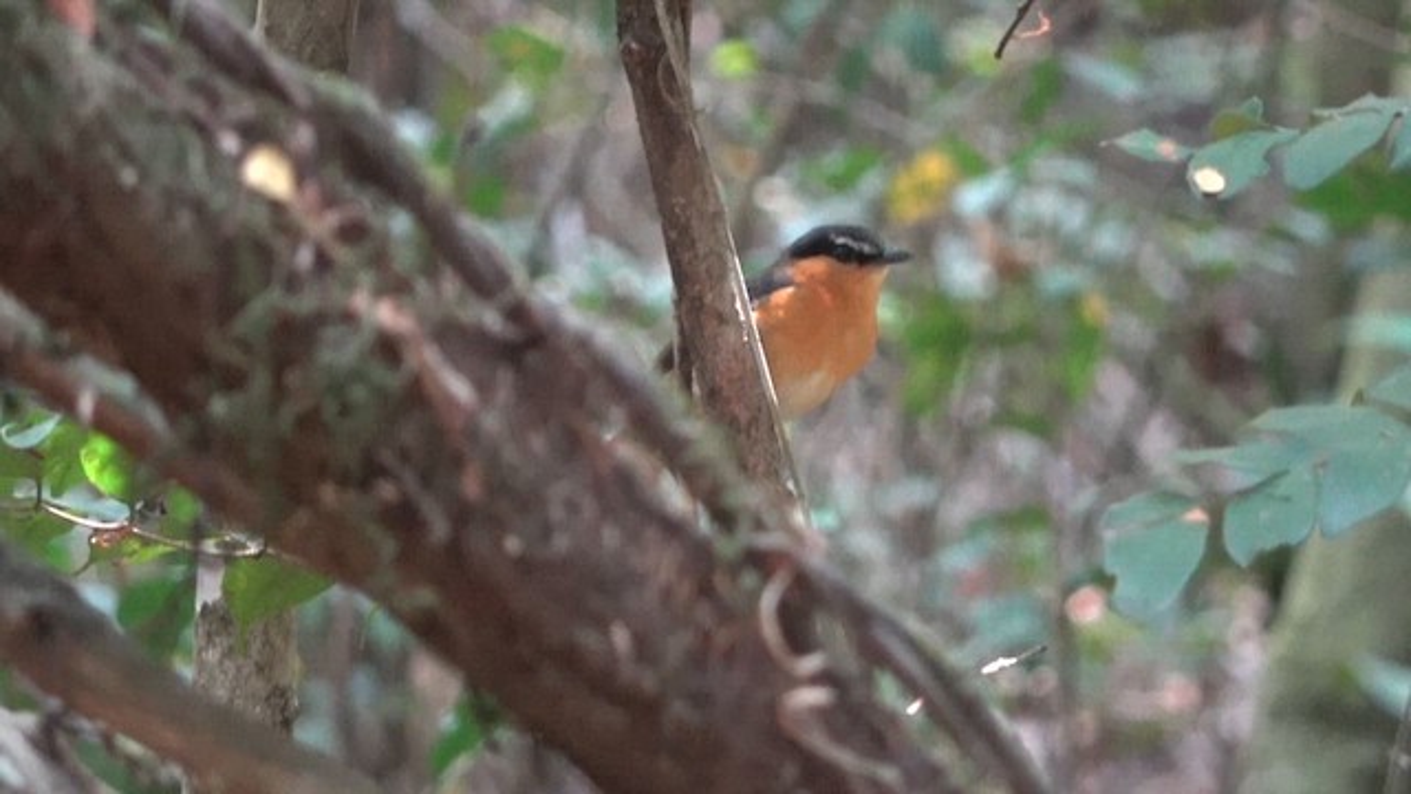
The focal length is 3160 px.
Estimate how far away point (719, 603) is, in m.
0.940
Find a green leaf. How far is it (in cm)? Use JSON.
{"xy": [1151, 548], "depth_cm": 114.1}
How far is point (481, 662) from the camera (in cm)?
93.3
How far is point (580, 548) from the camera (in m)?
0.931
